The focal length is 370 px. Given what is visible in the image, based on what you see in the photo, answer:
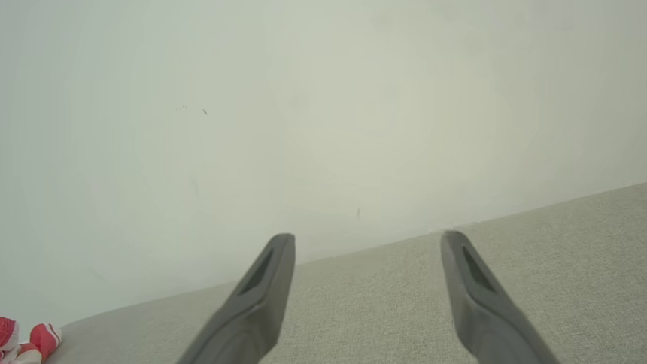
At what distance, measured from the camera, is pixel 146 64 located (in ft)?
2.213

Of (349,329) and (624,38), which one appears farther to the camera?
(624,38)

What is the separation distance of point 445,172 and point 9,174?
0.847 metres

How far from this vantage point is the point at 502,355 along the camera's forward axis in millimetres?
65

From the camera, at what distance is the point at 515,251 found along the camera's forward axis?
14.10 inches

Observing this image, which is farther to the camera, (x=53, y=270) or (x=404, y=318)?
(x=53, y=270)

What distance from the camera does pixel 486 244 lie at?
0.393 meters

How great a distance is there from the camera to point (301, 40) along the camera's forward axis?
0.600 m

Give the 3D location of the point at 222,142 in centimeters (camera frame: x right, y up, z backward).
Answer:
(-17.1, 6.5, -68.1)

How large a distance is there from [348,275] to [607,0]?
0.511 meters

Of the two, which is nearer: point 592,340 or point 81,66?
point 592,340

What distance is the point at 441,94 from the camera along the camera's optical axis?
567mm

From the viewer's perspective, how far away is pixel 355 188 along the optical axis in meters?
0.647

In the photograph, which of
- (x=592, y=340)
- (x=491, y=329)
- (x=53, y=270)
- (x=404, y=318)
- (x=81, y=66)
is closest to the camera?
(x=491, y=329)

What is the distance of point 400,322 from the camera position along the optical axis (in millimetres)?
320

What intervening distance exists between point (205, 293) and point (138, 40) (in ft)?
1.373

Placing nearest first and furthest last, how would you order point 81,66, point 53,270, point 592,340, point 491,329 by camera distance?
1. point 491,329
2. point 592,340
3. point 81,66
4. point 53,270

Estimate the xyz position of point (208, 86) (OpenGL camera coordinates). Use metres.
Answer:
(-0.182, 0.152, -0.657)

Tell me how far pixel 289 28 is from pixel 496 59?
31.2cm

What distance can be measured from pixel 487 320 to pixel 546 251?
32.9 centimetres

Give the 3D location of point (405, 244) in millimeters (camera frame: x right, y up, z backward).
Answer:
(108, -83, -476)

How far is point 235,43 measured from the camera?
628mm

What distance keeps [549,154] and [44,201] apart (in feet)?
3.144
